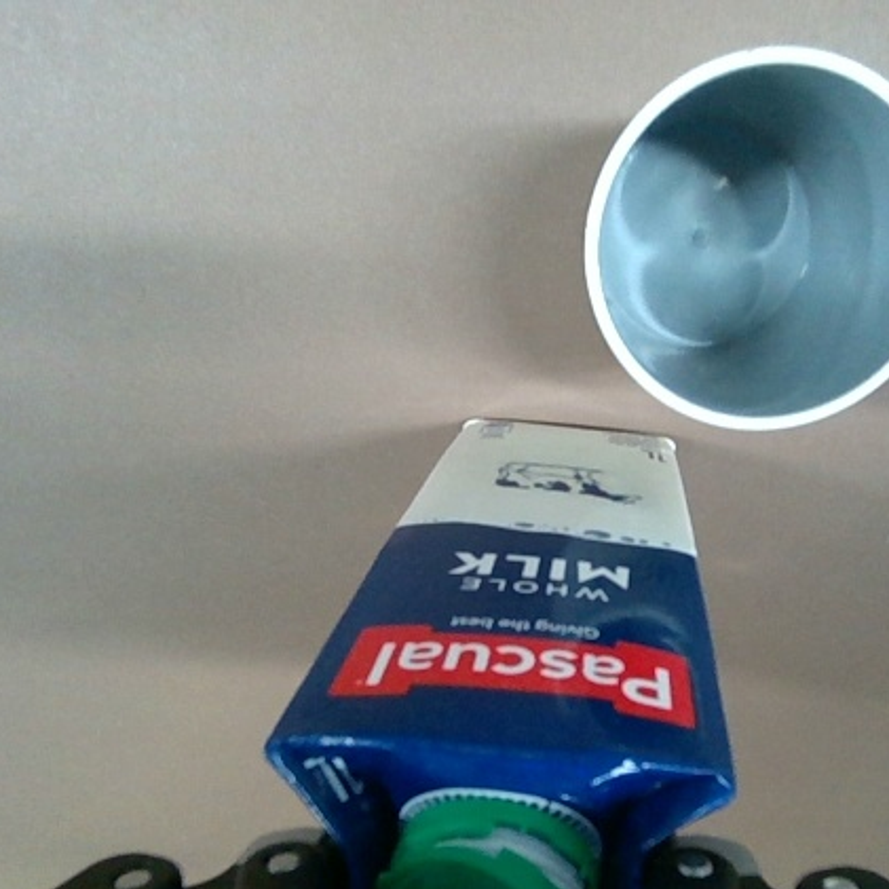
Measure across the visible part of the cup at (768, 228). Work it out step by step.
True size ~ 8.0 cm
Edge pixels: (691, 73), (854, 400)
Apparent size = sqrt((854 - 691)**2 + (400 - 73)**2) = 365 px
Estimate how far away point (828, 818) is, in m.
0.354
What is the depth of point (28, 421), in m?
0.290
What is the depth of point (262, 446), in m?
0.294
